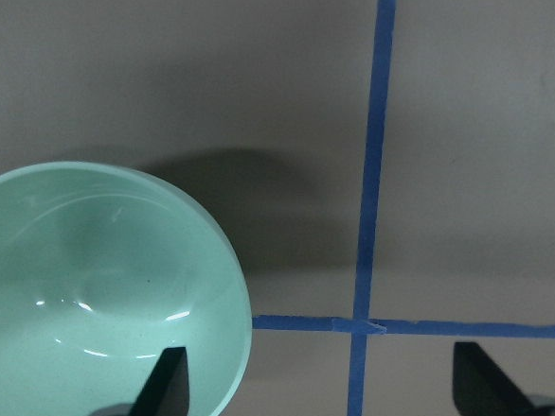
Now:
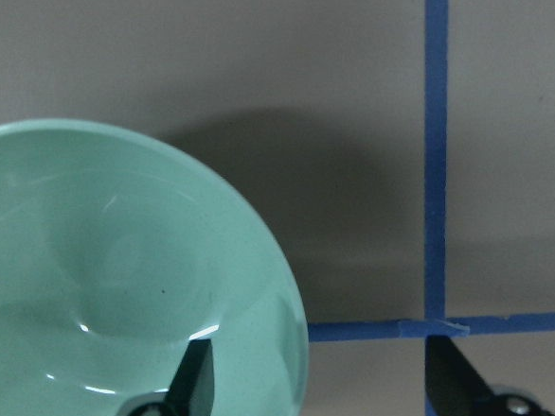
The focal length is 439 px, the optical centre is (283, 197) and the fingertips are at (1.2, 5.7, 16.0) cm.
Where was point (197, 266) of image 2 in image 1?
[177, 264]
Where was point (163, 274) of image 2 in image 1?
[149, 268]
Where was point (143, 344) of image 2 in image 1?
[129, 321]
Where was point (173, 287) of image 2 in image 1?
[157, 279]
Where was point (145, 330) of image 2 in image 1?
[131, 310]
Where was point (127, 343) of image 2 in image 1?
[116, 319]
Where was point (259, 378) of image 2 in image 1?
[217, 353]
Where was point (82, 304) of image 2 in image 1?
[83, 289]
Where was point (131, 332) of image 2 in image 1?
[120, 311]
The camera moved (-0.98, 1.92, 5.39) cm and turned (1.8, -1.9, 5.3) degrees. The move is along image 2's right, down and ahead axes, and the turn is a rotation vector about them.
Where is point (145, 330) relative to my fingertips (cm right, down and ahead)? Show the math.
Same point in image 1: (131, 310)
Lens distortion: small
With the camera's turn undone = (131, 310) rotated by (-1.8, 1.9, -5.3) degrees = (157, 336)
Parallax in x = 157 - 145 = 12 px
Pixels from centre = 157 - 283 = -126 px
Depth = (focal length * move right - pixels from centre * move ahead) / parallax = (439 * (-0.98) - (-126) * 5.39) / 12 = (-430.22 - (-679.14)) / 12 = 248.92 / 12 = 20.7 cm
Right of the camera = (x - centre x) * depth / focal length = (145 - 283) * 20.7 / 439 = -6.5 cm
Down from the camera = (y - centre y) * depth / focal length = (330 - 197) * 20.7 / 439 = 6.3 cm
Offset = (right, down, depth) - fingertips = (-6.5, 6.3, 20.7) - (1.2, 5.7, 16.0) = (-7.7, 0.6, 4.7) cm
Would closing now pinch that exact spot? no
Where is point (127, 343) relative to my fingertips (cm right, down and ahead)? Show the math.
Same point in image 1: (116, 319)
Lens distortion: small
With the camera's turn undone = (116, 319) rotated by (-1.8, 1.9, -5.3) degrees = (143, 347)
Parallax in x = 143 - 127 = 16 px
Pixels from centre = 143 - 283 = -140 px
Depth = (focal length * move right - pixels from centre * move ahead) / parallax = (439 * (-0.98) - (-140) * 5.39) / 16 = (-430.22 - (-754.6)) / 16 = 324.38 / 16 = 20.3 cm
Right of the camera = (x - centre x) * depth / focal length = (127 - 283) * 20.3 / 439 = -7.2 cm
Down from the camera = (y - centre y) * depth / focal length = (343 - 197) * 20.3 / 439 = 6.8 cm
Offset = (right, down, depth) - fingertips = (-7.2, 6.8, 20.3) - (1.2, 5.7, 16.0) = (-8.4, 1.1, 4.3) cm
Would closing now pinch that exact spot? no
